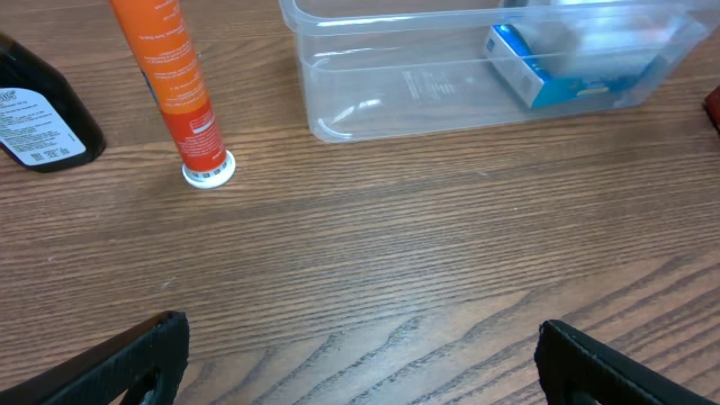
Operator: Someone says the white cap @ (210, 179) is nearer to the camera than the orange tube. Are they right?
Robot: No.
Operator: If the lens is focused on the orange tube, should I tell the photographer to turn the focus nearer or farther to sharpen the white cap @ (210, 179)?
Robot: Farther.
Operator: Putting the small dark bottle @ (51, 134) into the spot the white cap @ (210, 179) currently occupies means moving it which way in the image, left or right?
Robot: Right.
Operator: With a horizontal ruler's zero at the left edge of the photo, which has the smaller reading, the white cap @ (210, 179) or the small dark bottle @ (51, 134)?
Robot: The small dark bottle.
